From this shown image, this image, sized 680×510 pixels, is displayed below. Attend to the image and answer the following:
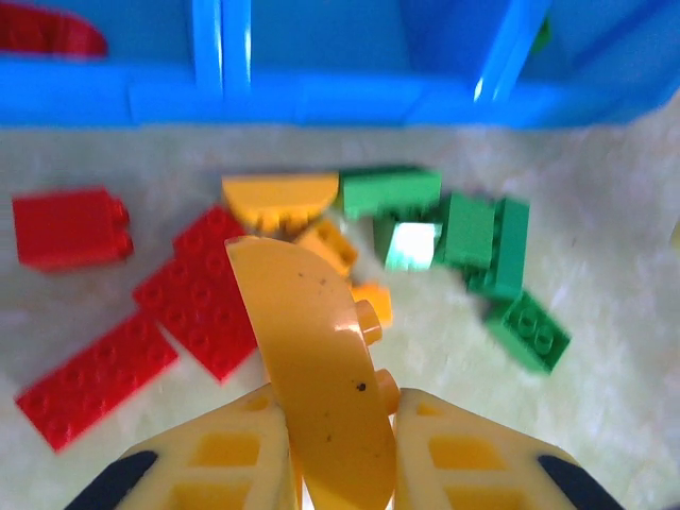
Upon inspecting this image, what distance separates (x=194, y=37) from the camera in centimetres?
17.8

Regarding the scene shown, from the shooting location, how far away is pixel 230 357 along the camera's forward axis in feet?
0.682

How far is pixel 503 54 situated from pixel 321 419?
0.738ft

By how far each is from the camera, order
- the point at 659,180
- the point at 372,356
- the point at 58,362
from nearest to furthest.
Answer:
the point at 58,362 < the point at 372,356 < the point at 659,180

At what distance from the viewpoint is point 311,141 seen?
27.0cm

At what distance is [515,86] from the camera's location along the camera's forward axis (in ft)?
0.841

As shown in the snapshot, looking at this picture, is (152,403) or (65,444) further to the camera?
(152,403)

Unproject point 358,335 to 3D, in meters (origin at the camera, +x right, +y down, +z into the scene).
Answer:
(0.004, 0.015, 0.080)

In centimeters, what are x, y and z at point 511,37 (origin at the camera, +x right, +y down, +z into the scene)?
(9.2, -11.6, 22.1)

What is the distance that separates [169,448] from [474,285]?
0.767ft

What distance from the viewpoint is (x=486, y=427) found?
0.232ft

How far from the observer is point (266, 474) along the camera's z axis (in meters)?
0.058

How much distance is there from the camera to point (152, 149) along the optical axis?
0.239 m

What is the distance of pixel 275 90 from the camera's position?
0.208 metres

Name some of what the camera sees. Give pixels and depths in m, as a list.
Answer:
- blue tray (319,101): 0.223 m
- green bricks (498,250): 0.259 m
- curved orange-yellow lego (308,329): 0.079 m
- orange brick (319,361): 0.079 m

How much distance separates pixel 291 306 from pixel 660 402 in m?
0.356

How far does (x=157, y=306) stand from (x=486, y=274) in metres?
0.187

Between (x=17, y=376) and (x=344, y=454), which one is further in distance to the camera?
(x=17, y=376)
